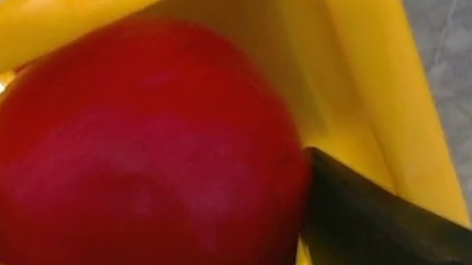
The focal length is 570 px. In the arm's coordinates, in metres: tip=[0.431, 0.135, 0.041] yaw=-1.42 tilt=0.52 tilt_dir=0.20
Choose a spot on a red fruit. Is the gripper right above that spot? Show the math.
Red fruit: at (141, 171)
Spot straight below the gripper: (137, 160)
Offset right in the picture ≈ 0.004 m
Offset up in the picture ≈ 0.021 m
Picture right, in the arm's axes = (cos(yaw), sin(yaw)) = (cos(-1.42), sin(-1.42)) = (0.150, -0.989)
Picture up, in the arm's axes = (-sin(yaw), cos(yaw)) = (0.989, 0.150)
Move = offset right × picture right + offset up × picture up = 0.004 × (0.150, -0.989) + 0.021 × (0.989, 0.150) = (0.021, -0.001) m
Goal = tip + move = (0.431, 0.135) + (0.021, -0.001) = (0.452, 0.134) m
Distance to move = √(0.021² + (-0.001)²) = 0.021 m
Lined up (within 0.02 m)? 0.021 ≥ 0.02, so no
